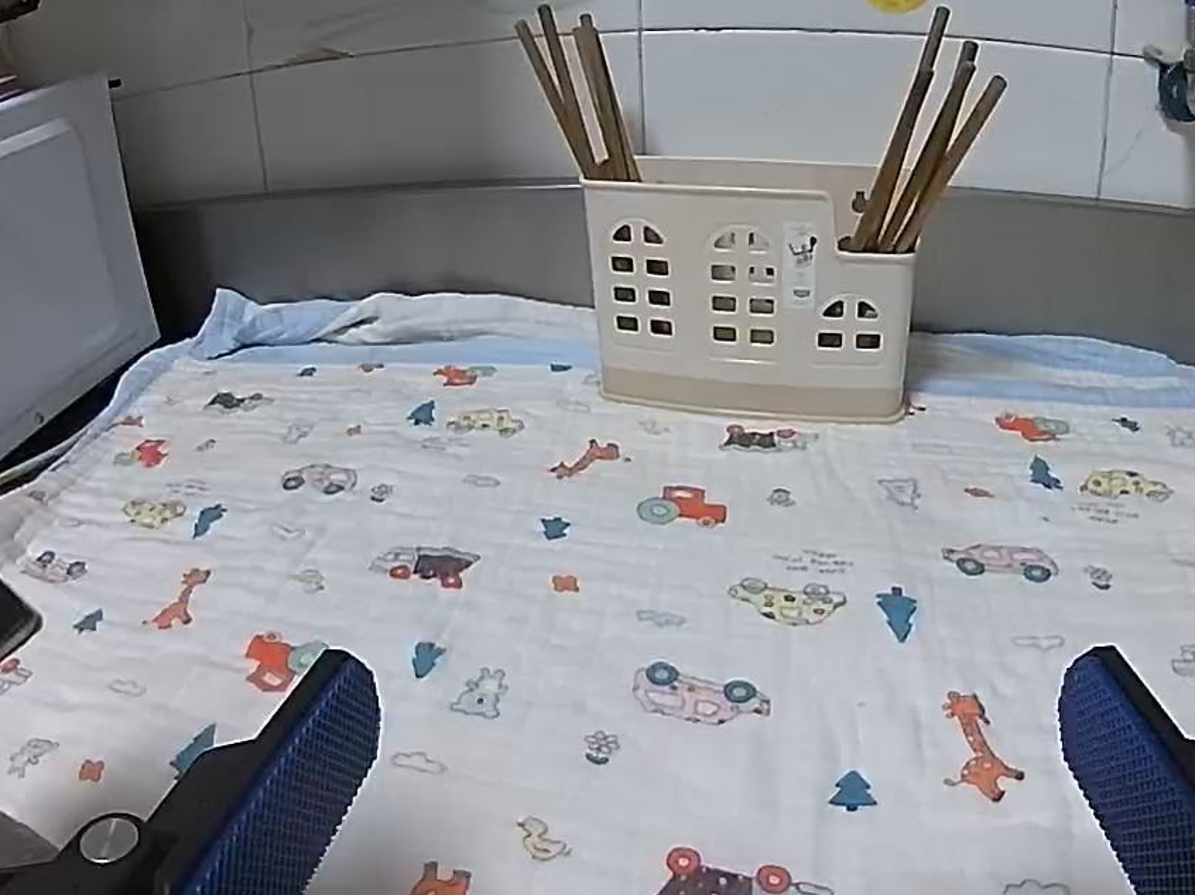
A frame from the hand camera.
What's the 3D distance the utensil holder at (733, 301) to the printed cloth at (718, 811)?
0.298 meters
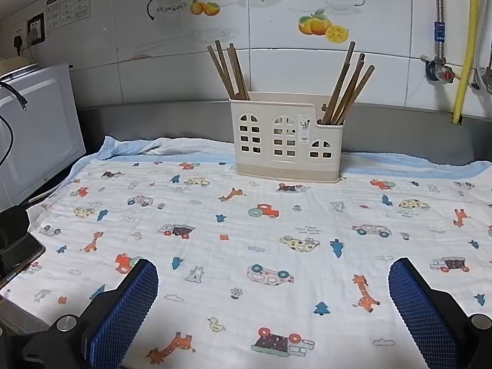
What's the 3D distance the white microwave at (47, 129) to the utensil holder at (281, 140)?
0.511 meters
